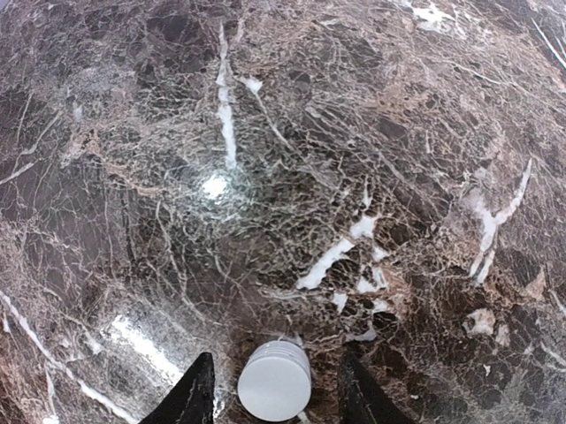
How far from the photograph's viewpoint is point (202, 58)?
135 mm

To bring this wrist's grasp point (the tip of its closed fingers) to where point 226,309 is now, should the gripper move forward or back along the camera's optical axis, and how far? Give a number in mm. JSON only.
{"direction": "forward", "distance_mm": 17}

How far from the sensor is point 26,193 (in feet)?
0.428

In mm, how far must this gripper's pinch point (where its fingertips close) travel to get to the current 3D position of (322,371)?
21

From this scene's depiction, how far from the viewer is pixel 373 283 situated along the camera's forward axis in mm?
108

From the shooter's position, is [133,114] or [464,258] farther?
[133,114]

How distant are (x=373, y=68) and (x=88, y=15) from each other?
0.640 feet

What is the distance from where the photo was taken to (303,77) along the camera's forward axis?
5.02 inches

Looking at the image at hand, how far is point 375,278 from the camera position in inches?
4.27

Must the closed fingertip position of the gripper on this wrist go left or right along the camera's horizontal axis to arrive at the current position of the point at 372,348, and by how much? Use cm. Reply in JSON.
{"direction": "right", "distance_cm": 3.7}

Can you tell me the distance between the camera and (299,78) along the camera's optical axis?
0.128 metres

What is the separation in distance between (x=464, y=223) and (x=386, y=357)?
0.207 ft

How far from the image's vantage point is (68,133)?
0.134 metres

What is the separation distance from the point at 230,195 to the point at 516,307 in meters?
0.135

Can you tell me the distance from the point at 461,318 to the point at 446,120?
3.40 inches

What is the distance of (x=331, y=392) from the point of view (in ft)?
0.246

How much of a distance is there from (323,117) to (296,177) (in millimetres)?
29

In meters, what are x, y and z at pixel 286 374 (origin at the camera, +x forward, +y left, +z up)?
(0.084, -0.003, -0.050)

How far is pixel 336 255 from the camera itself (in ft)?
0.366

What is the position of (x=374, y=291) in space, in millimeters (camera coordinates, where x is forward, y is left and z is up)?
(108, -38, -30)

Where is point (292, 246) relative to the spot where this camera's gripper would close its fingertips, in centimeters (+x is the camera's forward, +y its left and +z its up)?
(2.0, -0.6, 3.9)

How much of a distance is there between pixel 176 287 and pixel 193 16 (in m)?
0.144

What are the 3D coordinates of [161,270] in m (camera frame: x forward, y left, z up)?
(0.116, 0.046, -0.023)

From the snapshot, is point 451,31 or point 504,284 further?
point 451,31

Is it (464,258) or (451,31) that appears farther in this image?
(451,31)
